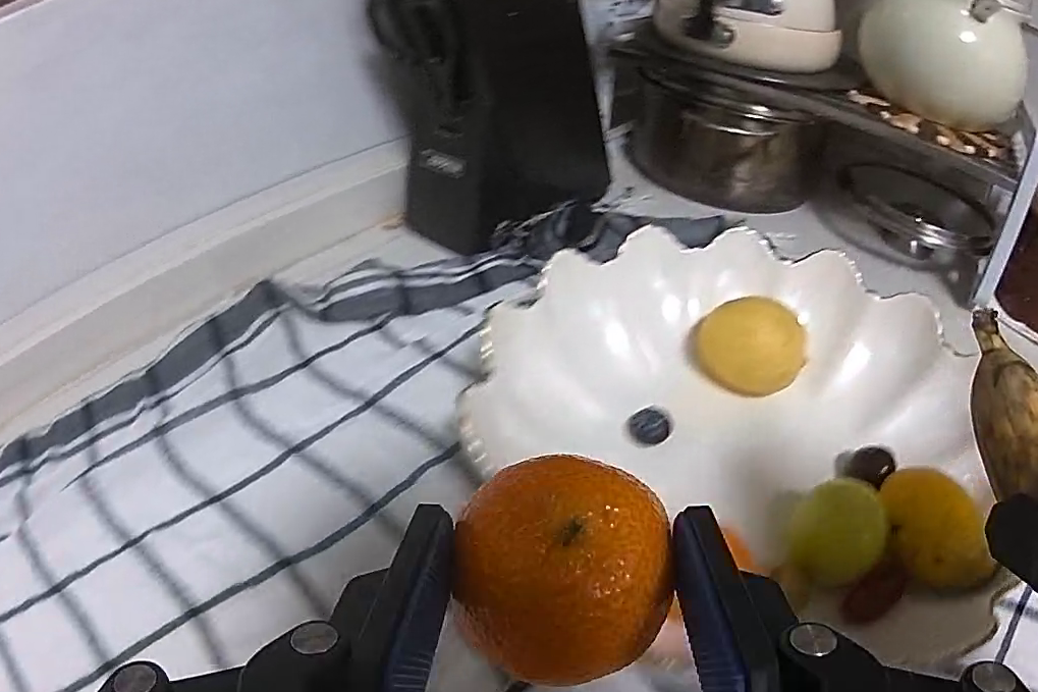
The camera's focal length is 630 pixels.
Query: Suppose the cream kettle stays put and the yellow lemon gets nudged toward it. Seen from the camera, does the yellow lemon slide right or left?
Result: Right
Query: Suppose the camera faces due south. Is the black knife block located at (509, 99) on the west or east side of the banana?
Result: East
Query: After a horizontal flip (left swapped with right), which half of the image would the banana be in, right or left?
Result: Left
Query: If this photo were flipped horizontally, which side would the green fruit located at (837, 532) be on, left or right?
Result: Left
Query: If the yellow-orange fruit located at (937, 527) were nudged slightly to the left from the camera's view, would the yellow-orange fruit located at (937, 527) and the yellow lemon end up further apart or closer together?
Result: Closer together
Query: Scanning the picture left to right like English text, which would you reach first, the blueberry or the green fruit located at (837, 532)?
Result: The blueberry
